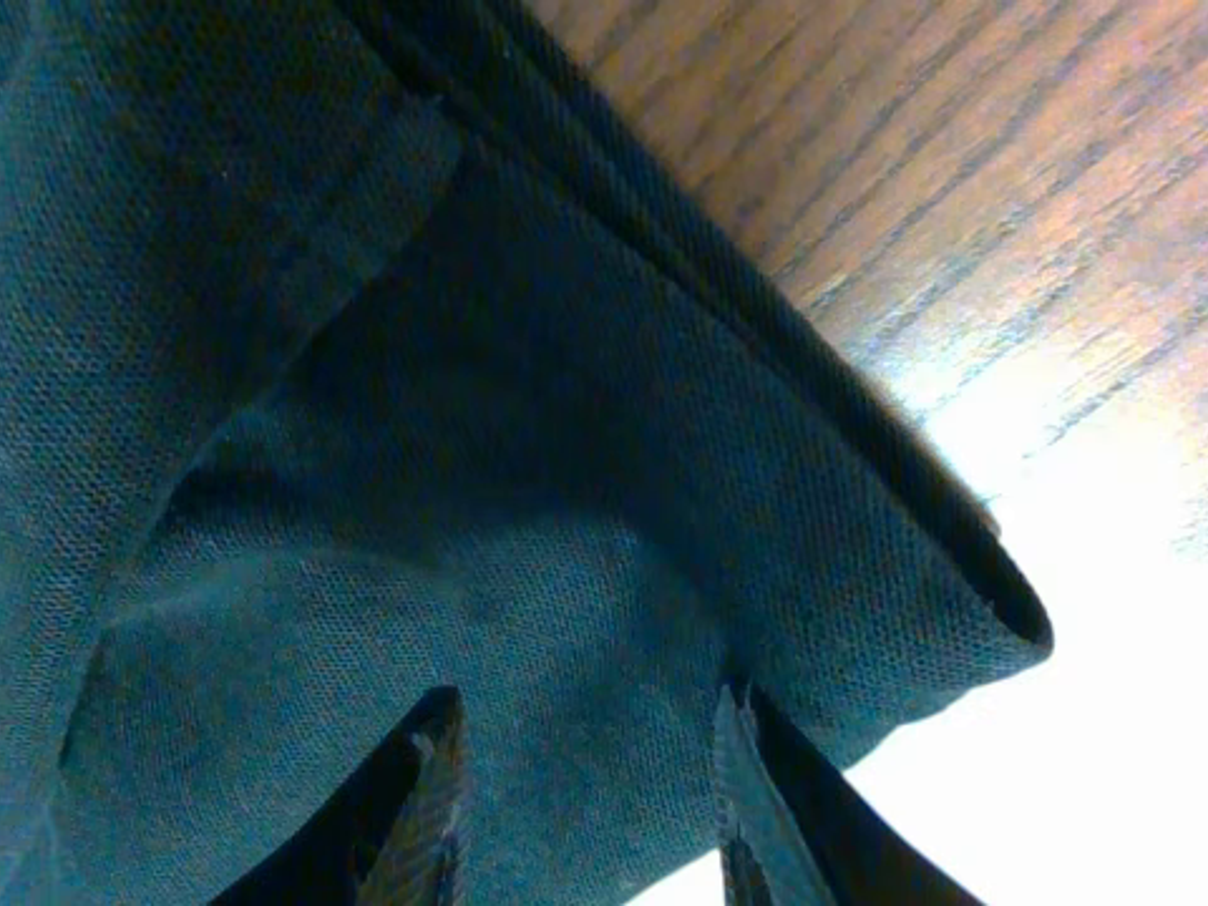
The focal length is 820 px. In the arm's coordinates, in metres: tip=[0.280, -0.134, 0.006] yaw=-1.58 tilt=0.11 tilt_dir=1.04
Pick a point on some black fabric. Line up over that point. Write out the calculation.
Black fabric: at (318, 411)
Going straight down, the gripper lands at: (600, 649)
Error right in the image ≈ -0.035 m
Error up in the image ≈ 0.034 m
Image right, in the arm's axes = (cos(yaw), sin(yaw)) = (cos(-1.58), sin(-1.58)) = (-0.009, -1.000)
Image up, in the arm's axes = (-sin(yaw), cos(yaw)) = (1.000, -0.009)
Move = error right × image right + error up × image up = -0.035 × (-0.009, -1.000) + 0.034 × (1.000, -0.009) = (0.034, 0.035) m
Target = tip + move = (0.280, -0.134) + (0.034, 0.035) = (0.314, -0.099) m
Length of the move = √(0.034² + 0.035²) = 0.049 m
Lined up before the move (within 0.02 m)? 0.049 ≥ 0.02, so no
